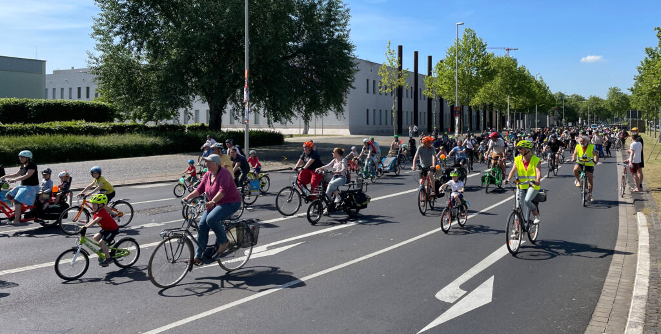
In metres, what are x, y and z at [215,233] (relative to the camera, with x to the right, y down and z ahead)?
(-1.58, 0.91, 7.29)

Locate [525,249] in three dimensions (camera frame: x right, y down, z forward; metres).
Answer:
(3.38, 1.44, 9.27)

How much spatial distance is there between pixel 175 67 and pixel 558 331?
97.3 feet

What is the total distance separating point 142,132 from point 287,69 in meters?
10.0

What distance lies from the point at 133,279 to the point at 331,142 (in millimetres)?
39028

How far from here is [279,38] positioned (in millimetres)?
31781

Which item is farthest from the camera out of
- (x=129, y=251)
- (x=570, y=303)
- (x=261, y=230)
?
(x=261, y=230)

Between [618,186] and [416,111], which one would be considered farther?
[416,111]

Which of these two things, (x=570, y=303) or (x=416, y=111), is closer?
(x=570, y=303)

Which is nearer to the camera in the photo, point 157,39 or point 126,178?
point 126,178

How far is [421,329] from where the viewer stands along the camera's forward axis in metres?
5.55

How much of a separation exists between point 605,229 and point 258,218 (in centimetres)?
751

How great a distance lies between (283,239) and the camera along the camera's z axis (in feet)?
33.1

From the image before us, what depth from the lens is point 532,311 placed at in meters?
6.14

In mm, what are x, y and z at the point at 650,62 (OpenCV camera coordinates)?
(22724, -7437, 37781)

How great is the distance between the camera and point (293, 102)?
1351 inches

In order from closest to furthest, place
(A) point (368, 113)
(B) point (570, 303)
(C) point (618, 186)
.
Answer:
1. (B) point (570, 303)
2. (C) point (618, 186)
3. (A) point (368, 113)

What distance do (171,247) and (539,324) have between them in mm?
4535

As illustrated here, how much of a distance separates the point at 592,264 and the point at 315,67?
1126 inches

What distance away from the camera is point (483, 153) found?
29594 millimetres

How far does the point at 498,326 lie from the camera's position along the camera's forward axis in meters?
5.65

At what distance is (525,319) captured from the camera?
586 centimetres

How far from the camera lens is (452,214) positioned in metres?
10.9
